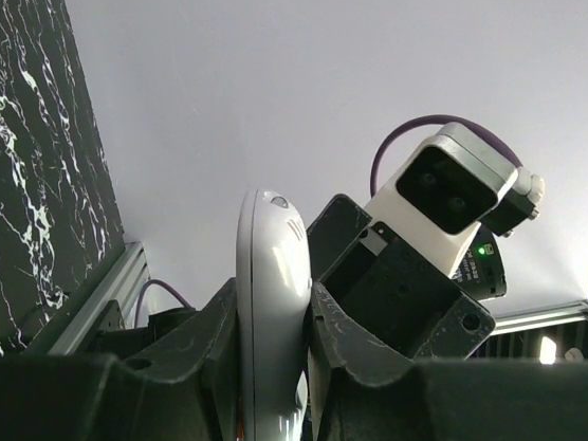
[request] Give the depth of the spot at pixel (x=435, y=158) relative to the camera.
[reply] 199 mm
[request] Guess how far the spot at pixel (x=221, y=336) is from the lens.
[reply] 88 mm
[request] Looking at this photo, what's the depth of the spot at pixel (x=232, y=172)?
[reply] 738 mm
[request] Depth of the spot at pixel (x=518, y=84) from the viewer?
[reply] 752 mm
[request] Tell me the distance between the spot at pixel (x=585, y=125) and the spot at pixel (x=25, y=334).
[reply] 941 mm
